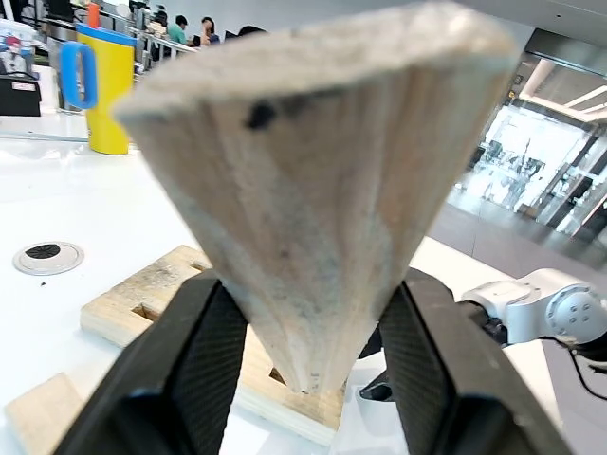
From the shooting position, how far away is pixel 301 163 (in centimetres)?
4.3

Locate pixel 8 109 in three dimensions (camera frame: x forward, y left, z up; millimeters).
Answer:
(573, 615, 282)

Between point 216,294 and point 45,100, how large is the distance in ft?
3.150

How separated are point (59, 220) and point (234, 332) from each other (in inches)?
16.56

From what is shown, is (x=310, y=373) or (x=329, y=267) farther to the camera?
(x=310, y=373)

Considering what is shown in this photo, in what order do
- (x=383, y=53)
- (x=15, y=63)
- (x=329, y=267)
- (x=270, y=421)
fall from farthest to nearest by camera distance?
1. (x=15, y=63)
2. (x=270, y=421)
3. (x=329, y=267)
4. (x=383, y=53)

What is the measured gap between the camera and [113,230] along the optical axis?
381 millimetres

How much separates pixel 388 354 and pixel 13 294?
34.9 centimetres

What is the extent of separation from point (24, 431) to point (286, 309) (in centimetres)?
21.8

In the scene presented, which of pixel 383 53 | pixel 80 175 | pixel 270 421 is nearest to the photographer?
pixel 383 53

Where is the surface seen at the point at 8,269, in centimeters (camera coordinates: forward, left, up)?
(28.3, 30.0, -2.2)

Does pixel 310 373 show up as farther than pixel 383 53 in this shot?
Yes

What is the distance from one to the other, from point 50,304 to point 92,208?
0.193 m

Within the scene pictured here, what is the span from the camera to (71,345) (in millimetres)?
241

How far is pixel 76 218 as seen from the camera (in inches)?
14.94

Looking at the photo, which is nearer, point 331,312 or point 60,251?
point 331,312

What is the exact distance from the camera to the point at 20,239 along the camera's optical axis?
32.2cm

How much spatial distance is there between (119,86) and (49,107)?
321mm

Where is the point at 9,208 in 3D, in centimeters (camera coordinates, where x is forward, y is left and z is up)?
(35.7, 37.8, 5.0)

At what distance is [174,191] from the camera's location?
0.049 m

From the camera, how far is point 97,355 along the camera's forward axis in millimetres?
240

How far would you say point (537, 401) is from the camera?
1.80 inches

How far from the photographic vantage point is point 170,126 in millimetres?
40
